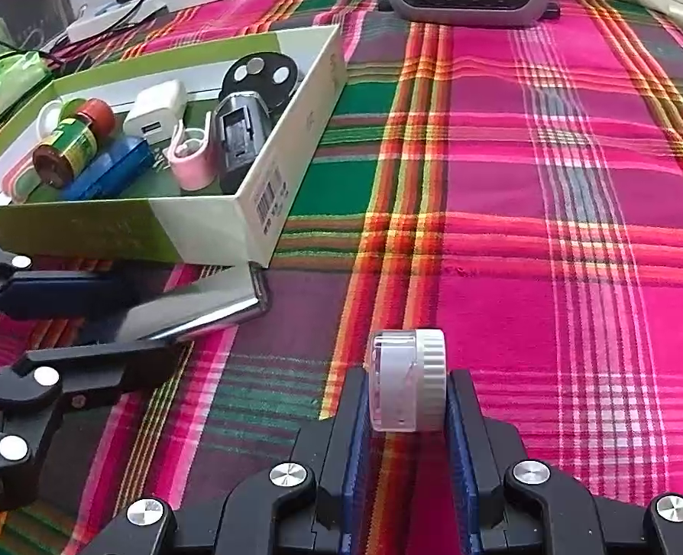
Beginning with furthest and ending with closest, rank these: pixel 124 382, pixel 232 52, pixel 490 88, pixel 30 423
pixel 232 52, pixel 490 88, pixel 124 382, pixel 30 423

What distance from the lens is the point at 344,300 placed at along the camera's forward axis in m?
0.160

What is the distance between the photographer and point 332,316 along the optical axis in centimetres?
15.7

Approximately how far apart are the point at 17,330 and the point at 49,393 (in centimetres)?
10.6

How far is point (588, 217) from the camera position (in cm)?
16.2

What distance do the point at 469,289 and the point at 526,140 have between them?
0.090 m

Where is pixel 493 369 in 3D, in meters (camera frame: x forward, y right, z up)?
(0.133, 0.045, -0.028)

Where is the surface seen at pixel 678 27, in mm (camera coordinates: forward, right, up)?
(289, 288, 222)

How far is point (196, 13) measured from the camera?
0.436m

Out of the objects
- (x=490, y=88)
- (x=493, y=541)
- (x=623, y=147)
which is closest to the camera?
(x=493, y=541)

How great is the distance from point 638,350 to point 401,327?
3.03 inches

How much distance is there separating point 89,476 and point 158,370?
47 millimetres

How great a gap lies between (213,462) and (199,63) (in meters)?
0.238

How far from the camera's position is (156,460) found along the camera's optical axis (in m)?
0.134

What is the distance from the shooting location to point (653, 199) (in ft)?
0.527

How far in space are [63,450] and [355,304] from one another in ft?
0.396

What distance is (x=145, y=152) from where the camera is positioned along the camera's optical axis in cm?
23.0

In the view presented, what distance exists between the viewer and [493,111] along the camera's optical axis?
216 mm

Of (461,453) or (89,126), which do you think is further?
(89,126)

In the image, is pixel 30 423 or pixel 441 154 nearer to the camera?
pixel 30 423

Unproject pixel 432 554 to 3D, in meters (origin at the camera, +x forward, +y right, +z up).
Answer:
(0.103, 0.021, -0.071)

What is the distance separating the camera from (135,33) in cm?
43.3
